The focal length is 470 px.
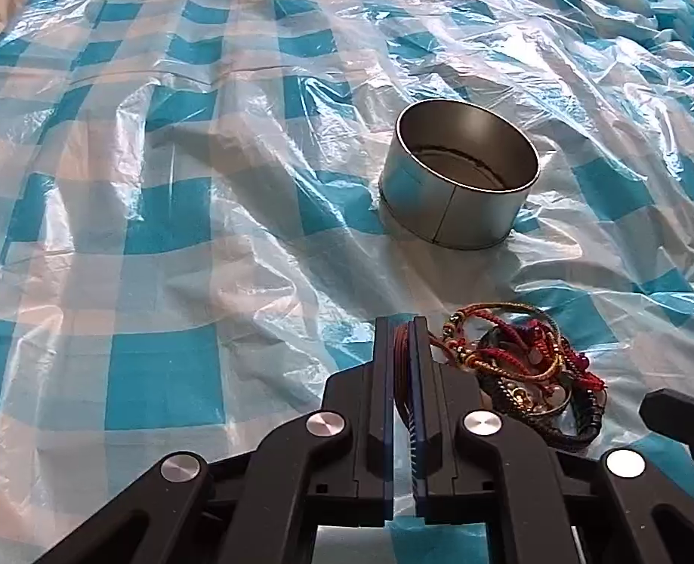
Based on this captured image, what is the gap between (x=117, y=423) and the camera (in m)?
0.185

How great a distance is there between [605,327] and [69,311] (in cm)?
30.5

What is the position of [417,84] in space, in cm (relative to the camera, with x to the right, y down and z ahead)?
(6.2, -17.6, 38.7)

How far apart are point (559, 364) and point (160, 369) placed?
196mm

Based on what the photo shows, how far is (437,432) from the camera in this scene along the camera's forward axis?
3.21 inches

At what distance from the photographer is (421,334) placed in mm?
114

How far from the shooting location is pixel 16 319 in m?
0.196

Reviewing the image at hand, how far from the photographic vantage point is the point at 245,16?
18.06 inches

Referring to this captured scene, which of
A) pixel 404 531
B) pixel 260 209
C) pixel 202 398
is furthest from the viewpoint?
pixel 260 209

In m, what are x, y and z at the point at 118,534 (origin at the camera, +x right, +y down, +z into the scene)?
(-0.037, 0.041, 0.060)

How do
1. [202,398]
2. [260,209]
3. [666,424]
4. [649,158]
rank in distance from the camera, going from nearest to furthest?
[666,424] < [202,398] < [260,209] < [649,158]

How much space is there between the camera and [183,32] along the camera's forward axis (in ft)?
1.335

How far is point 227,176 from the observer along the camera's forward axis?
11.48 inches

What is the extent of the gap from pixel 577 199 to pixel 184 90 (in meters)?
0.327

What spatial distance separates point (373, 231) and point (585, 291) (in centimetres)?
14.4

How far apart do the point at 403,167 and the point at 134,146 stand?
0.190 m

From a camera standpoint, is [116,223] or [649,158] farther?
[649,158]

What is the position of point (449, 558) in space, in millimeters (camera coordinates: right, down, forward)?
(35, 106, 151)

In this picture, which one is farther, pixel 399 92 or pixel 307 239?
pixel 399 92

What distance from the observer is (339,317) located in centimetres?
24.3

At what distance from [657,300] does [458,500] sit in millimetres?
276

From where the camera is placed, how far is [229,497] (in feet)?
0.244

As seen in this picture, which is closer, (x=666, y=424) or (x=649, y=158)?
(x=666, y=424)
